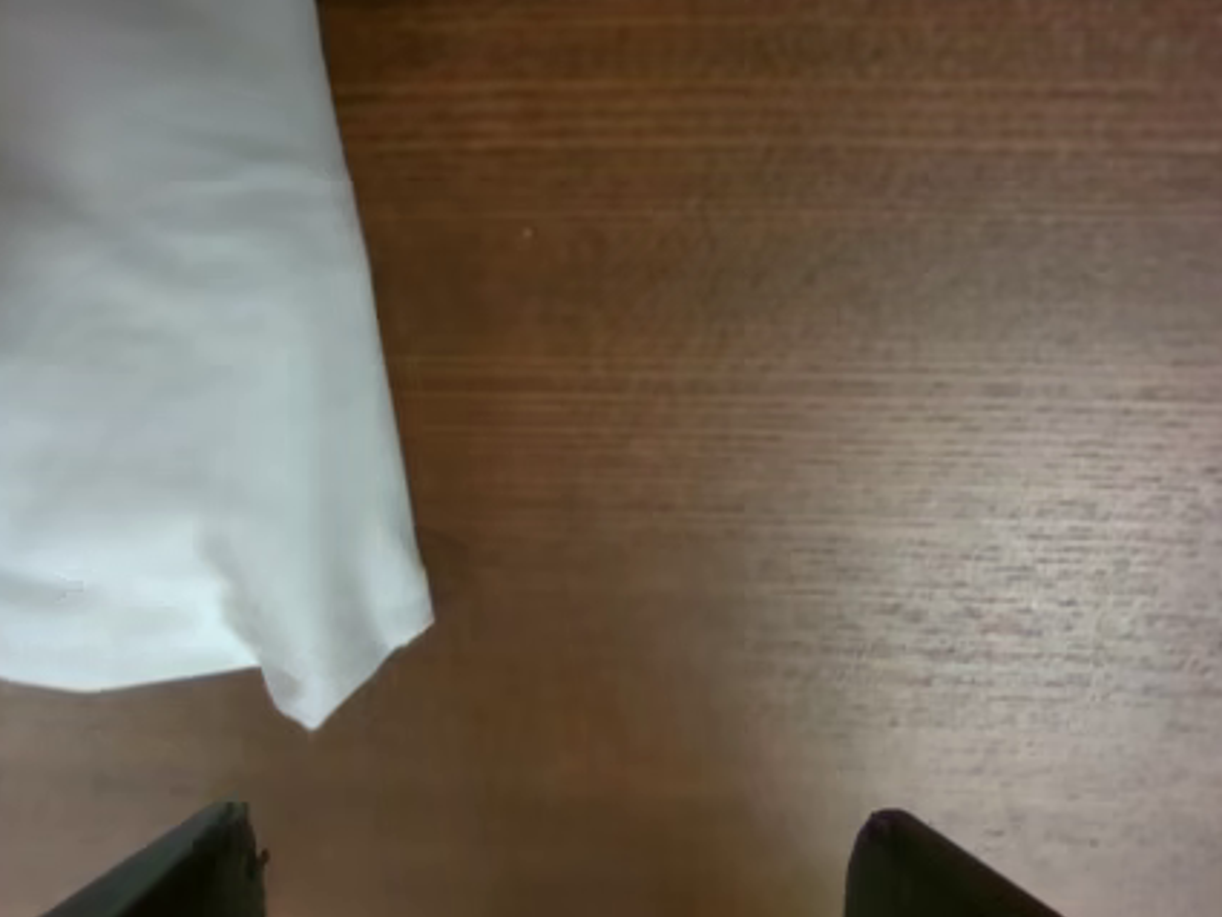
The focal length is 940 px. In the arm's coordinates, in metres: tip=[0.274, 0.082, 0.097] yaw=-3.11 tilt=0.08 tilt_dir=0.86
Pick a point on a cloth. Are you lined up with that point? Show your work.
Cloth: pixel (21, 458)
Where the gripper would land: (582, 436)
Gap right in the picture ~ -0.119 m
Gap up in the picture ~ -0.007 m
Picture right, in the arm's axes = (cos(yaw), sin(yaw)) = (cos(-3.11), sin(-3.11)) = (-1.000, -0.032)
Picture up, in the arm's axes = (-sin(yaw), cos(yaw)) = (0.032, -1.000)
Move = gap right * picture right + gap up * picture up = -0.119 * (-1.000, -0.032) + (-0.007) * (0.032, -1.000) = (0.119, 0.011) m
Target = tip + move = (0.274, 0.082) + (0.119, 0.011) = (0.393, 0.093) m
Distance to move = sqrt(0.119**2 + 0.011**2) = 0.120 m
Lined up (within 0.02 m)? 0.120 >= 0.02, so no
